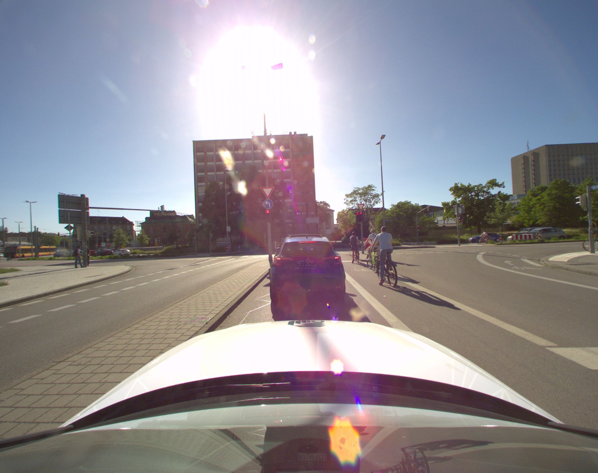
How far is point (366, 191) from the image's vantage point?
63.8 meters

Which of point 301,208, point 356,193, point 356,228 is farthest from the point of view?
point 301,208

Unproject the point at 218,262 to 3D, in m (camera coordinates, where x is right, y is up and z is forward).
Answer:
(-6.36, -1.99, 16.76)

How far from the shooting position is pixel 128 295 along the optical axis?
673cm

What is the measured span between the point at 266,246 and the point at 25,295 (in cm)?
4423

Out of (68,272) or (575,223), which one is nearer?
(68,272)

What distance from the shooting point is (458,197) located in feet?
155

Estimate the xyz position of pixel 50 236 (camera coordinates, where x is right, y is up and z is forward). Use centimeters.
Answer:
(-6255, -33, 5541)

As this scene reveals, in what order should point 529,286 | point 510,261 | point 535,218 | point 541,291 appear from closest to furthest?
point 541,291
point 529,286
point 510,261
point 535,218

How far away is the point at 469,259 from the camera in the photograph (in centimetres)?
1228

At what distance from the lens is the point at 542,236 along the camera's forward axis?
907 inches

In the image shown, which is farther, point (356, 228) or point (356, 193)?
point (356, 193)

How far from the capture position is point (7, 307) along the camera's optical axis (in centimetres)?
611

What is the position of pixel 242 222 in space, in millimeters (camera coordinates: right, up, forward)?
(-13500, 2817, 50114)

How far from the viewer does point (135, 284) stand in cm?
846

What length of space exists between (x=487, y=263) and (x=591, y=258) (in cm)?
438

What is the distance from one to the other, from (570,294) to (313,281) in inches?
249

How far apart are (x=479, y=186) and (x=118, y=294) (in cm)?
6064

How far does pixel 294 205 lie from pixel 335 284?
75829 millimetres

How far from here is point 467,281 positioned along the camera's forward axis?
284 inches

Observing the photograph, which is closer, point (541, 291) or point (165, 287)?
point (541, 291)

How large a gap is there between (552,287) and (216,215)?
51111mm

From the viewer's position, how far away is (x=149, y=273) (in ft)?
39.1
